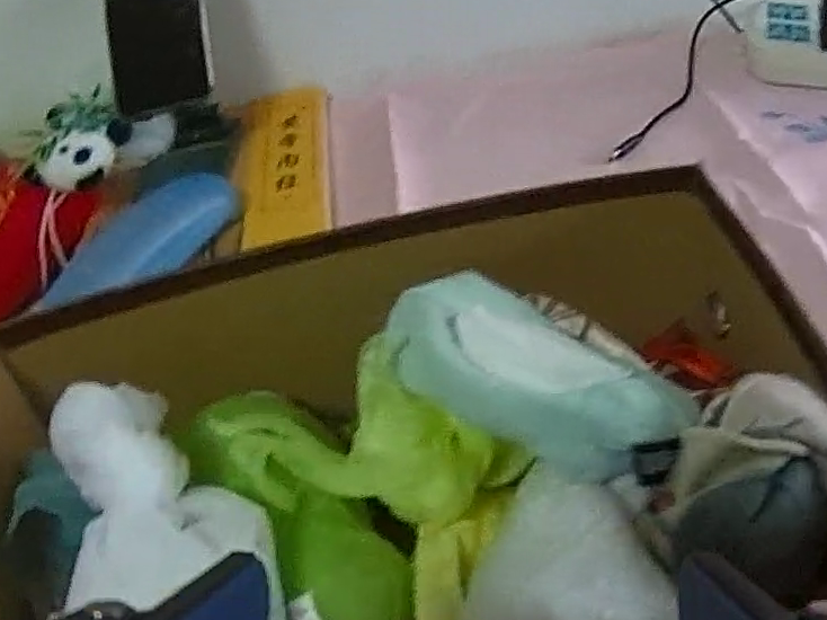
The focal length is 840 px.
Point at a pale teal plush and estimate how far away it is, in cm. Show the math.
Pixel: (536, 370)
Endpoints: (393, 305), (653, 442)
Apparent size = √((653 - 393)² + (442 - 305)²) = 294 px
Physical size ≈ 9.2 cm
Depth = focal length × physical size / apparent size = 840 × 9.2 / 294 = 26.3 cm
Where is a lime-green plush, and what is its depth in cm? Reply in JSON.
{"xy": [300, 516], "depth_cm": 27.9}
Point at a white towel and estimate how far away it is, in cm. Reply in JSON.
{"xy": [570, 595], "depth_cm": 22.1}
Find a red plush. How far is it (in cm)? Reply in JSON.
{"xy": [1, 251], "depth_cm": 47.1}
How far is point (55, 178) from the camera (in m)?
0.493
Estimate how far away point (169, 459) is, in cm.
26.3
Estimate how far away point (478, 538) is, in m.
0.272
